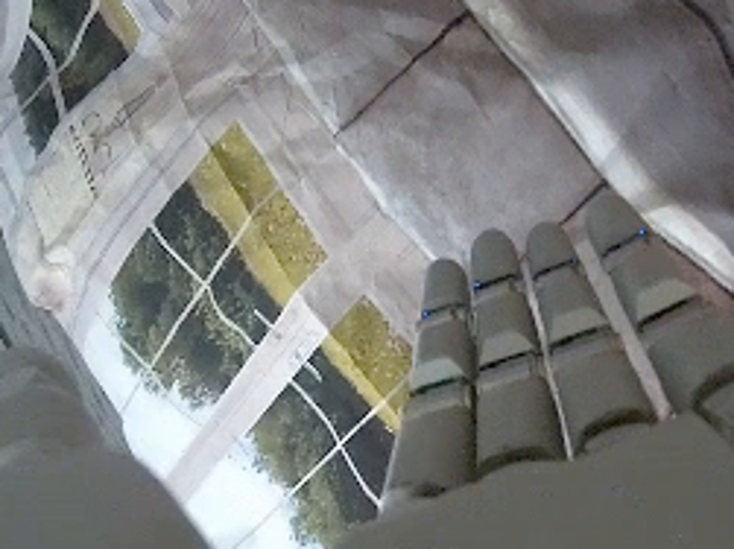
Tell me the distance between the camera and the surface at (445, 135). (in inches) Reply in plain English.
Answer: Approximately 20.7 inches.
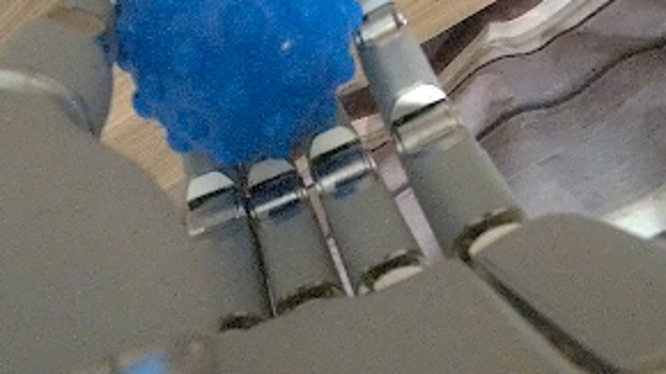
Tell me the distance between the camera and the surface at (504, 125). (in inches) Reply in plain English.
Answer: Approximately 17.3 inches.
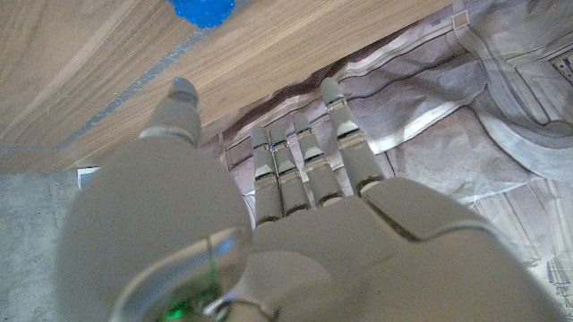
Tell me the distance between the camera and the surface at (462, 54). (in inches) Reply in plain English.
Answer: Approximately 14.5 inches.
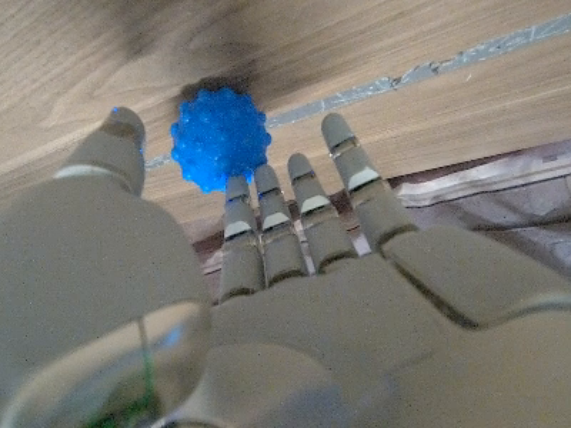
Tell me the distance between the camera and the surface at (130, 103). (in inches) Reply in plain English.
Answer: Approximately 7.6 inches.
